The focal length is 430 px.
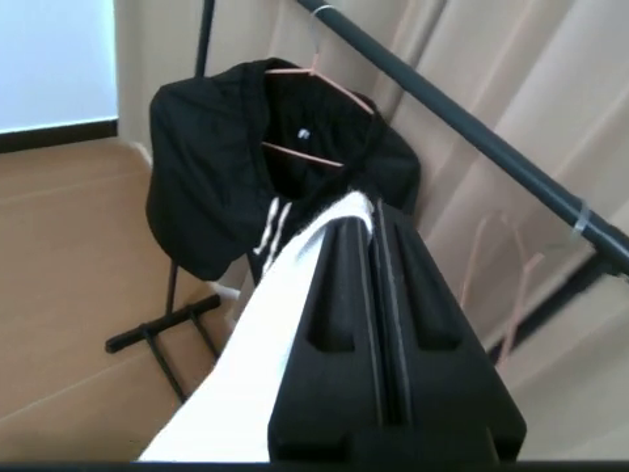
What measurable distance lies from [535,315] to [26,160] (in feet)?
6.459

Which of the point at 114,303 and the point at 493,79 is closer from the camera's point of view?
the point at 493,79

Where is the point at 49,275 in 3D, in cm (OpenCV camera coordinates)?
(-89.9, 13.5, 147.7)

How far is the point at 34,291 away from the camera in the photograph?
4.687 ft

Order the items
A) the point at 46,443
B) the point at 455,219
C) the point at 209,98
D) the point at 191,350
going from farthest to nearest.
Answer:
the point at 191,350
the point at 46,443
the point at 455,219
the point at 209,98

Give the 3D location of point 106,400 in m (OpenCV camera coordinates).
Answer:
(-0.613, 0.485, 1.279)

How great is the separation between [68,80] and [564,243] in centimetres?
182.2

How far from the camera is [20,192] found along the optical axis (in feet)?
5.437

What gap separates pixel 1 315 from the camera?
4.418ft

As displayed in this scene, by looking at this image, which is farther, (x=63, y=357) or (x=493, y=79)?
(x=63, y=357)

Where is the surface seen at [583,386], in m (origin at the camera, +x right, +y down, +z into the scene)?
(0.471, 0.263, 0.717)

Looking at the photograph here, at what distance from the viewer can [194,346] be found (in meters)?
1.462

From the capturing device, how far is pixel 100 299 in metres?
1.480

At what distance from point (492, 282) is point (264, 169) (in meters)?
0.470

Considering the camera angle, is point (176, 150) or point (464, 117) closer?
point (464, 117)

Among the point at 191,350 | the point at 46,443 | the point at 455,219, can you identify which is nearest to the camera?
the point at 455,219

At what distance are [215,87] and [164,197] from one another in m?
0.262

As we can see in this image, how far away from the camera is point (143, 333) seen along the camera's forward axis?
1.423 meters

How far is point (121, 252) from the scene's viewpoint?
162.4cm

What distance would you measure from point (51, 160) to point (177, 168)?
55.81 inches

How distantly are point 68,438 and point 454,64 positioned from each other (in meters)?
1.331

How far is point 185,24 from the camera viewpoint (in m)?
1.360

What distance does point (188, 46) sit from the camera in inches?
54.79
